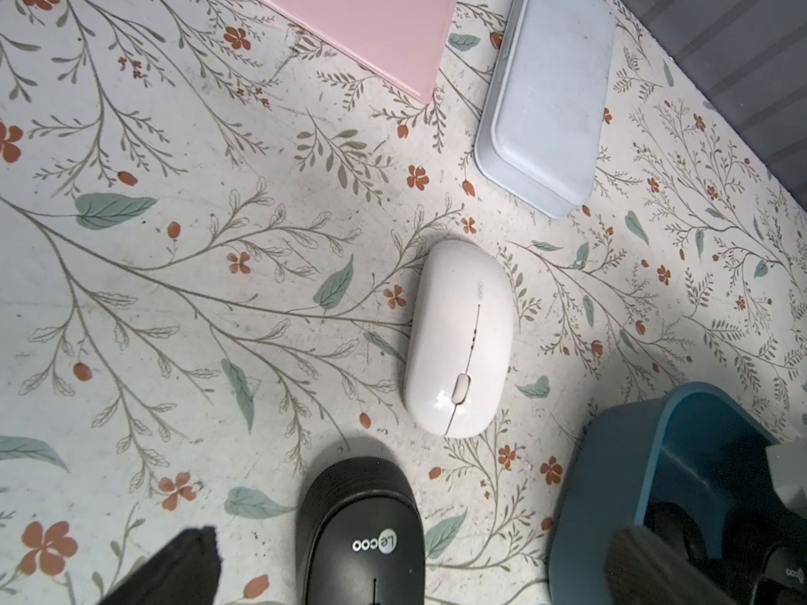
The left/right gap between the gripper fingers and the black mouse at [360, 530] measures 2 cm to the left.
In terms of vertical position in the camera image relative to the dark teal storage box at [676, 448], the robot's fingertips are further down.
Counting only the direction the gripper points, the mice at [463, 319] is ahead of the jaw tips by 14 cm.
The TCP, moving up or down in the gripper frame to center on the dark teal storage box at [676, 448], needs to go 13 cm down.
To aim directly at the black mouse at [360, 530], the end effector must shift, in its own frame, down.
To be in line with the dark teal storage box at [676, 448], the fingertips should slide 20 cm to the right.
